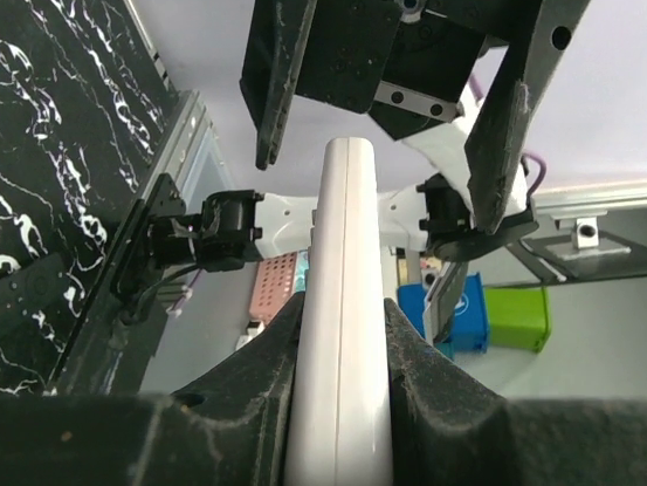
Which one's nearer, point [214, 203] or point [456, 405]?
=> point [456, 405]
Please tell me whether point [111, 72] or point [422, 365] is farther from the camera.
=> point [111, 72]
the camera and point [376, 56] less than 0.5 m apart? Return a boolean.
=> true
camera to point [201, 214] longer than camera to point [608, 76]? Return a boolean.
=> false
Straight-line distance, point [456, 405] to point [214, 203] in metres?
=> approximately 0.546 m
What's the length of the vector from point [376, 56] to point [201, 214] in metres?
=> approximately 0.425 m
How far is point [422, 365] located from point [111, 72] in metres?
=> approximately 0.606 m
